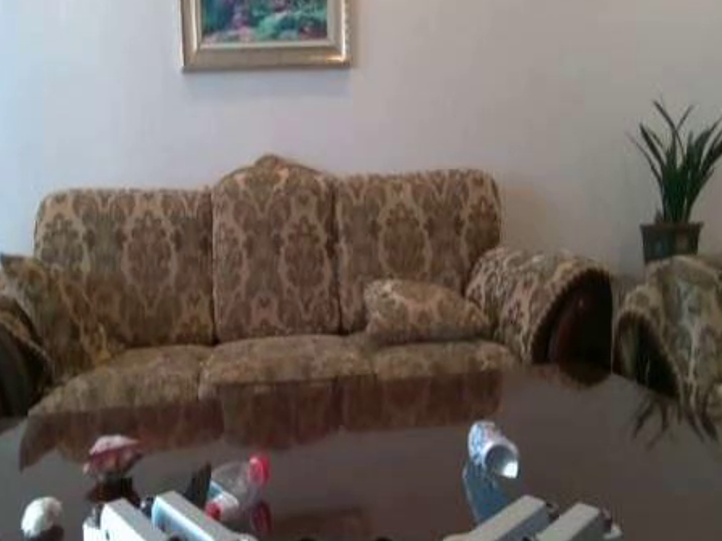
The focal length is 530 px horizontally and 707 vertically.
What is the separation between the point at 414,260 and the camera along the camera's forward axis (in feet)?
7.487

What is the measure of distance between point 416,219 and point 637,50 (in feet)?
4.536

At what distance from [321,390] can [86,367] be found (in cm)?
97.5

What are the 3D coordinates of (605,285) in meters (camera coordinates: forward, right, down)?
(1.759, 0.772, 0.040)

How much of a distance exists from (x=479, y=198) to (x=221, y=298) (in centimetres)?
116.8

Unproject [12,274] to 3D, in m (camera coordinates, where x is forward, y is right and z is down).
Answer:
(1.609, -1.144, 0.008)

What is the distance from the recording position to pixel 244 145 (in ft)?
8.077

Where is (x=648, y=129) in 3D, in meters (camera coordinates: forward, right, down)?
(2.787, 1.417, -0.519)

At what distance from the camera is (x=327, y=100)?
252.4cm

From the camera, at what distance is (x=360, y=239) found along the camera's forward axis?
2273 millimetres

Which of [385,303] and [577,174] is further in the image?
[577,174]

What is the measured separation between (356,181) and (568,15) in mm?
1248

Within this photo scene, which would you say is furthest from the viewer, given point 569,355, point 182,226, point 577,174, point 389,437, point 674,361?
point 577,174

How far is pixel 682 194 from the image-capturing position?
265.8 centimetres

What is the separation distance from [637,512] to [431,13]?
2.201 metres

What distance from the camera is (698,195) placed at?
2.887 meters

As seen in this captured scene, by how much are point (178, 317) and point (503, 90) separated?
5.701ft

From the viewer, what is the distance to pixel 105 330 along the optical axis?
2038 mm

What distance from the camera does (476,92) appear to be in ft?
8.663

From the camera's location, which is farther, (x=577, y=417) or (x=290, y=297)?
(x=290, y=297)

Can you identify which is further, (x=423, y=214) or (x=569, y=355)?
(x=423, y=214)

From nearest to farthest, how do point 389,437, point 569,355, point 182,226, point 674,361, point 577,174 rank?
1. point 389,437
2. point 674,361
3. point 569,355
4. point 182,226
5. point 577,174

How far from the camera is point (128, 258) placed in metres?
2.108
